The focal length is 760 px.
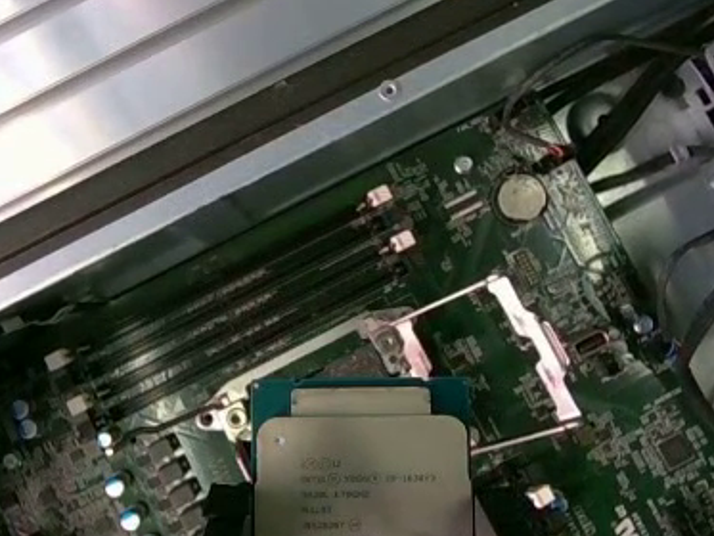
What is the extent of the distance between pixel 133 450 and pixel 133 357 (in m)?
0.039

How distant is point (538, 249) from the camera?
0.327 metres

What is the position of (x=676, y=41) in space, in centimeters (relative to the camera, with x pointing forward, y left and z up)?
(31.5, -13.3, 9.5)

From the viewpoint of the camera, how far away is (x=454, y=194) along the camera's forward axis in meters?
0.326

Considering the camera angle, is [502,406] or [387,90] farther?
[502,406]

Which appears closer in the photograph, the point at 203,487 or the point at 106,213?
the point at 106,213

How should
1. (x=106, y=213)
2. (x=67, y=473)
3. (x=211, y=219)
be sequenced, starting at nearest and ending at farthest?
(x=106, y=213) < (x=211, y=219) < (x=67, y=473)

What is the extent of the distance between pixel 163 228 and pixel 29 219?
3.1 centimetres

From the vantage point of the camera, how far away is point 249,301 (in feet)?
1.054

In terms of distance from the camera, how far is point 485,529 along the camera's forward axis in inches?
5.53

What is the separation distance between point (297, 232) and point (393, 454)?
18.1 cm

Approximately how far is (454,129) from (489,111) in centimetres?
1.7

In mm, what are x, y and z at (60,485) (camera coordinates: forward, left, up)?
(318, 125, -91)

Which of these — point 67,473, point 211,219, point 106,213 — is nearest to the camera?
point 106,213

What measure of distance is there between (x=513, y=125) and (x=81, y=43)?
19.5 centimetres

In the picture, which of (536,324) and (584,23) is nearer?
(584,23)

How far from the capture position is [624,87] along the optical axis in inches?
13.57

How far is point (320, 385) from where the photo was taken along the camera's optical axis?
0.160 meters

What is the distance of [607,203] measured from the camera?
0.345 m

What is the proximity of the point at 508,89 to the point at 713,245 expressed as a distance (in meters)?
0.119

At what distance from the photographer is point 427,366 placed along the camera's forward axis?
311 millimetres

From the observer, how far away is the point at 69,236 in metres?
0.173

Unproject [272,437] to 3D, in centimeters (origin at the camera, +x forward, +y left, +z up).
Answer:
(15.2, 1.7, -3.3)
